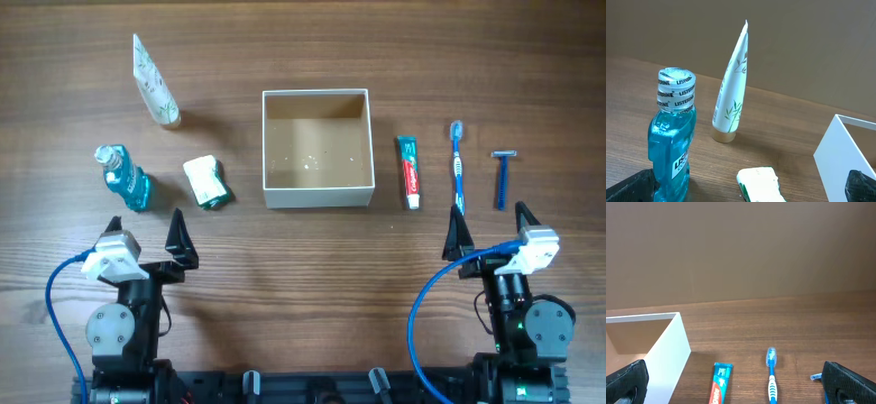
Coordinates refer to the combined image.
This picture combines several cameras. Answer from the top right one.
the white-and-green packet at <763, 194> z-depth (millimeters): 256
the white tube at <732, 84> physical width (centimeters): 3.8
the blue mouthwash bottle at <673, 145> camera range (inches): 6.8
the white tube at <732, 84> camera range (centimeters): 31.4
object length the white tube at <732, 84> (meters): 0.211
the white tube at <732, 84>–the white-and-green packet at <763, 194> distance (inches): 6.5
